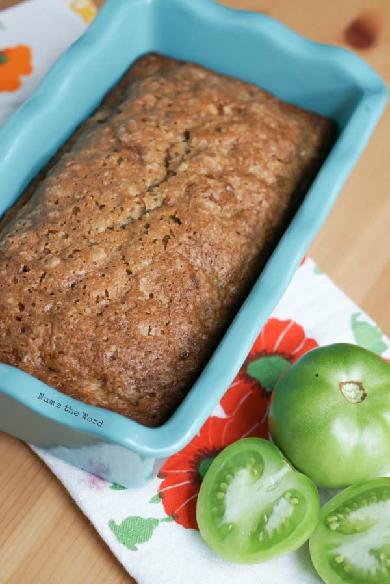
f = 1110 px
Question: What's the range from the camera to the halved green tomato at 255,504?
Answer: Around 57.9 cm.

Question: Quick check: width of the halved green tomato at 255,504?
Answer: Roughly 6.3 cm.

